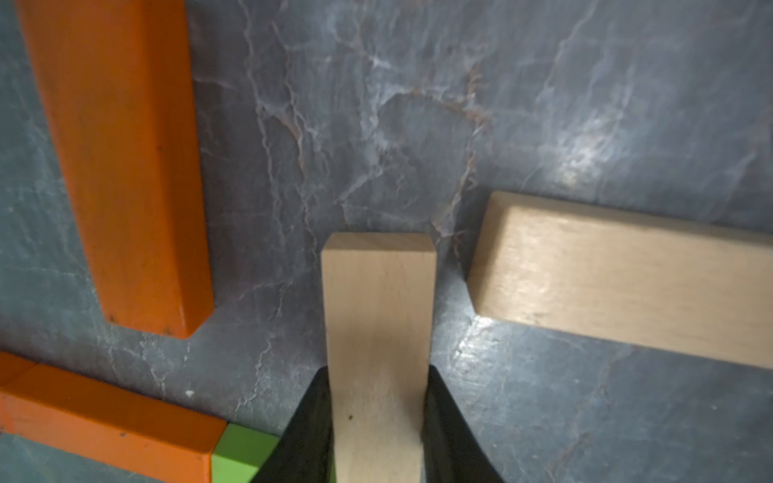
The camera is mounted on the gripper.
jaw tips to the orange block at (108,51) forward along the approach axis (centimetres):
1.2
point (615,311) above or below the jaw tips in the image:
above
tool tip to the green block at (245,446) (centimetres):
6.8
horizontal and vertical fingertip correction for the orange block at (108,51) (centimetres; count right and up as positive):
-6.5, 9.5
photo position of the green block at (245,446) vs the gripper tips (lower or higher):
lower
